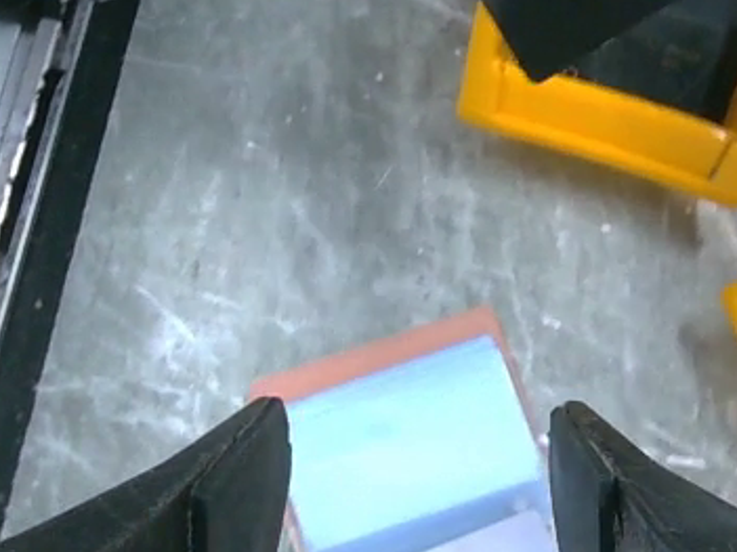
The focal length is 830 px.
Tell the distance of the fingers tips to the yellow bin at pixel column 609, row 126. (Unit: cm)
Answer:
20.2 centimeters
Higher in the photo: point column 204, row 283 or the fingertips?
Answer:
point column 204, row 283
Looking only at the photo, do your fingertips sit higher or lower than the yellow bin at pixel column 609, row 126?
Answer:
lower
